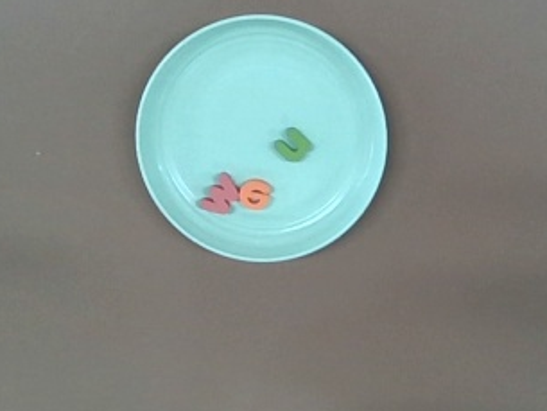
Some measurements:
Prompt: Do you know how wide the plate seen at (248, 79) is? Tell me briefly.
Response: About 7.7 inches, judging by the image.

